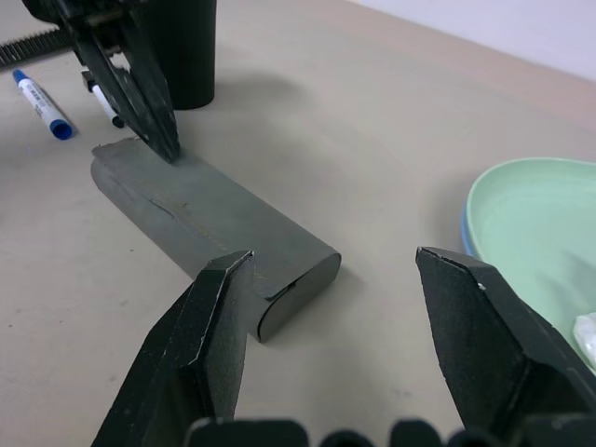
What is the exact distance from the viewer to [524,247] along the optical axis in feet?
0.740

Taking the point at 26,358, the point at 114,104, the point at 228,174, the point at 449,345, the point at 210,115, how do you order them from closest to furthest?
the point at 449,345 < the point at 26,358 < the point at 114,104 < the point at 228,174 < the point at 210,115

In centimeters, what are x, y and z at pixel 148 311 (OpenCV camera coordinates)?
(-6.9, 4.2, 17.7)

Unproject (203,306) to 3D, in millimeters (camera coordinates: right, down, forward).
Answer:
(-17, 16, 72)

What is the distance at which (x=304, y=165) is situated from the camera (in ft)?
0.898

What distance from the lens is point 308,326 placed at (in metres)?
0.177

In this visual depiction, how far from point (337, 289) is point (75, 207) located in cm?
16.1

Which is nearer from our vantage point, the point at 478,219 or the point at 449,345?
the point at 449,345

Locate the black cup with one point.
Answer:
[178, 47]

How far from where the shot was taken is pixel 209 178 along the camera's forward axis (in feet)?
0.692

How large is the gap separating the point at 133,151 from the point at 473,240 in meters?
0.197

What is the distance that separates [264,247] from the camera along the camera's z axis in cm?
17.5

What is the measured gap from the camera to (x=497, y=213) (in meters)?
0.238

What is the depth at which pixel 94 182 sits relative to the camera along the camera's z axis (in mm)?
230

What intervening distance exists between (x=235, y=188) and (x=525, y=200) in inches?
7.67

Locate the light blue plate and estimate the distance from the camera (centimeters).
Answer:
[465, 234], 19.5 centimeters

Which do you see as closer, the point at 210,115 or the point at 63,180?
the point at 63,180

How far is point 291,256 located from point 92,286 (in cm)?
10.1

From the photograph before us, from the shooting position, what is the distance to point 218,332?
7.0cm
